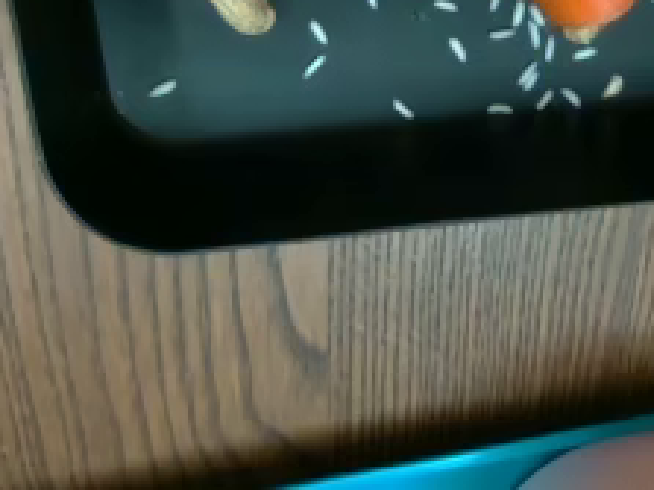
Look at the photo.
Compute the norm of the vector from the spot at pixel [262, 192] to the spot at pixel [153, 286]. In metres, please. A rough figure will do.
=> Approximately 0.05 metres
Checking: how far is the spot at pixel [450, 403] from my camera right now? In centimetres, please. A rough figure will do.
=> Approximately 28 centimetres
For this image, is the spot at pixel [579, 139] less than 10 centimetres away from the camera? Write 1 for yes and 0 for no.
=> 0
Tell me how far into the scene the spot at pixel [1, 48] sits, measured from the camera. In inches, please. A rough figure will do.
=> Approximately 9 inches
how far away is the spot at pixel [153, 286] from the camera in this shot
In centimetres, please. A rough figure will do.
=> Approximately 25 centimetres
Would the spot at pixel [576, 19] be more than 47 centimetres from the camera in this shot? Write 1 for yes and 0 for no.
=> 0
